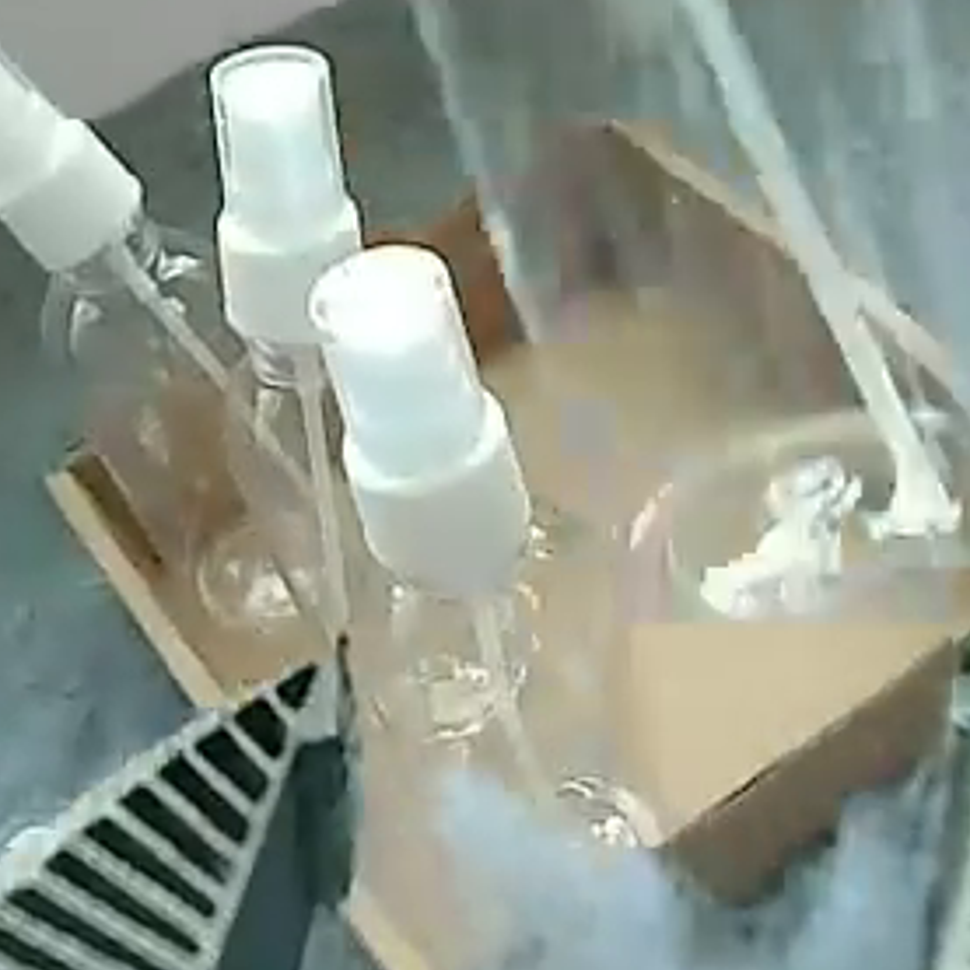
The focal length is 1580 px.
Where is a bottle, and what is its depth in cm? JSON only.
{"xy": [131, 313], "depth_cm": 29.1}
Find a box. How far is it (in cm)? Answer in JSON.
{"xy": [761, 726], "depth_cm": 30.2}
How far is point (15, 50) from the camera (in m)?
0.479
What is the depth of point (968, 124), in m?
0.400
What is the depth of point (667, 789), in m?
0.298
